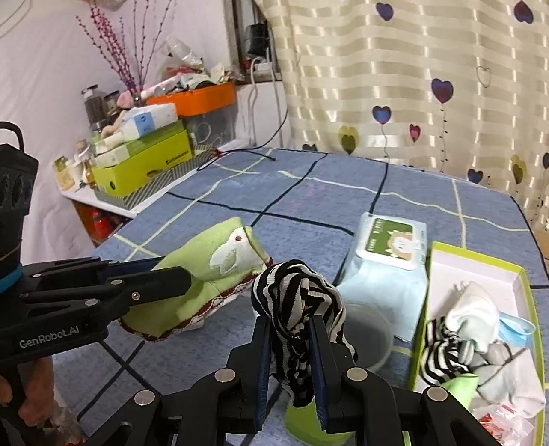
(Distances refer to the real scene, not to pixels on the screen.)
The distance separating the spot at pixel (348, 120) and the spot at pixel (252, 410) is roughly 67.2 cm.
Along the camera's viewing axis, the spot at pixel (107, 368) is 22.9 cm out.
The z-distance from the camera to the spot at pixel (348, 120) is 62.0 cm.
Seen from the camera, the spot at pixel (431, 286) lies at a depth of 27.8 cm.
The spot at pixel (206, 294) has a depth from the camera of 17.2 cm.
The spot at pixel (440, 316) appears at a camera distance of 24.1 cm.
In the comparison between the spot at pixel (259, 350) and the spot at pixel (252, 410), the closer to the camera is the spot at pixel (252, 410).
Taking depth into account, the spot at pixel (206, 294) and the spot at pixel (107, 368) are 20.0 cm apart.
